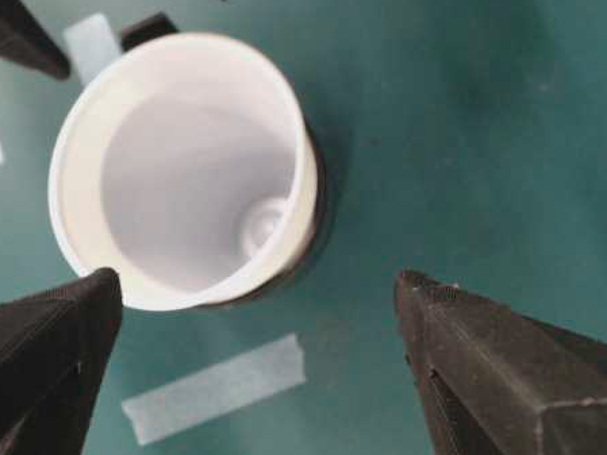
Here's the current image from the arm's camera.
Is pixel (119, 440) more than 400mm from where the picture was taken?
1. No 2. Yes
1
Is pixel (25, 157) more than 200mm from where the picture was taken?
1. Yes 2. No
1
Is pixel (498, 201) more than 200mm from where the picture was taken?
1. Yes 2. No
1
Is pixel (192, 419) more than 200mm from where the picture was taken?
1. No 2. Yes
2
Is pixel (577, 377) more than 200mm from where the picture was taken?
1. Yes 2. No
2
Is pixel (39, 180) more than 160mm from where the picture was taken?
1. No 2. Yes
2
